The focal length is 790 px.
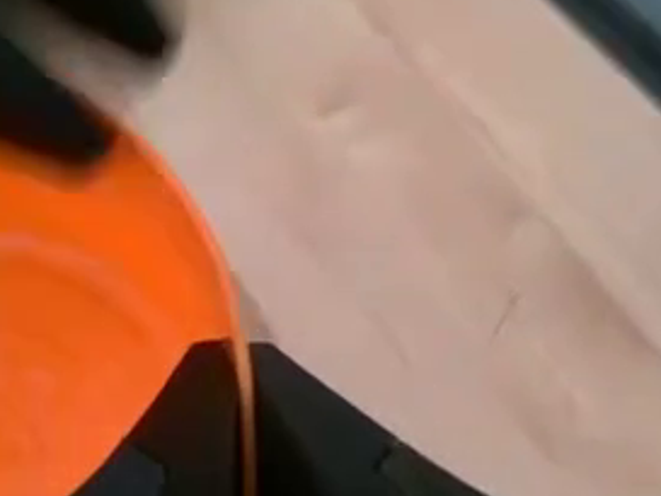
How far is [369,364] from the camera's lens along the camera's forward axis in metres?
0.243

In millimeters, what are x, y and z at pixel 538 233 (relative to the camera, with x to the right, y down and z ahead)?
(63, -5, 265)

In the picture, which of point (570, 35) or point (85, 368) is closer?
point (85, 368)

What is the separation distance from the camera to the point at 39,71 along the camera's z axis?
0.094 meters

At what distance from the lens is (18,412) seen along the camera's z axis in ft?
0.456

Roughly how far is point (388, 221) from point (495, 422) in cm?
7.0

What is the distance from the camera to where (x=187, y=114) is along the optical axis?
0.924 ft

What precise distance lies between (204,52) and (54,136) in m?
0.210

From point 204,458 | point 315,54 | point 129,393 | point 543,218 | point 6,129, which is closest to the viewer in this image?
point 204,458

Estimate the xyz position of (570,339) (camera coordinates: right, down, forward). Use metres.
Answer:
(0.068, 0.027, 0.249)

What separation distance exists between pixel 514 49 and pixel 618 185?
6.2 centimetres

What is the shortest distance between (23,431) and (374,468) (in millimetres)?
92

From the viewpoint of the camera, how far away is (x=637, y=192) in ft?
0.894

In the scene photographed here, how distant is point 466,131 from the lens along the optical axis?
0.923 ft

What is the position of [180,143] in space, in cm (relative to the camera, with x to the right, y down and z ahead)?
(-5.4, -3.7, 27.6)

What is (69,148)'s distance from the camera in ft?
0.317

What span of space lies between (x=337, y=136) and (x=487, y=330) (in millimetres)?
83

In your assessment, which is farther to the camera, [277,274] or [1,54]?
[277,274]

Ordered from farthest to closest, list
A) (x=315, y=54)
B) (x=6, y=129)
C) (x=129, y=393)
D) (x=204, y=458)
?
(x=315, y=54) > (x=129, y=393) > (x=6, y=129) > (x=204, y=458)

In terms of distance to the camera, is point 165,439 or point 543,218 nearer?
point 165,439

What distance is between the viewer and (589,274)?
25.9cm

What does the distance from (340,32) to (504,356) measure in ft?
0.439

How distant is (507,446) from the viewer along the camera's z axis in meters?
0.234
